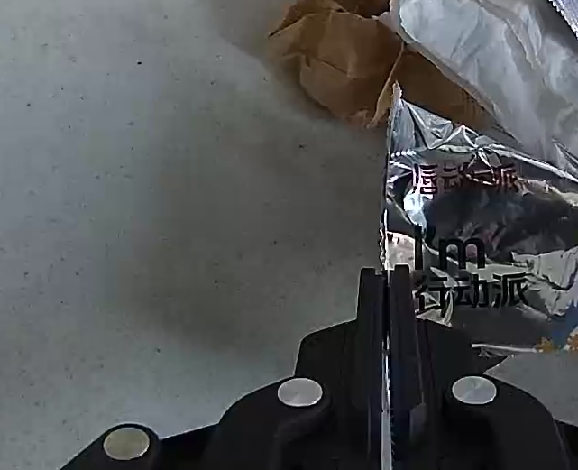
* **the small printed foil packet seen at (515, 244) distance from lens:** 13 cm
* **depth to pixel (113, 176):** 17 cm
* **pixel (41, 465) range from camera:** 13 cm
* **closer to viewer pixel (142, 97) vs pixel (466, 313):** pixel (466, 313)
* **farthest of pixel (200, 10) and pixel (43, 229):** pixel (200, 10)
* **depth reading for pixel (156, 139):** 18 cm
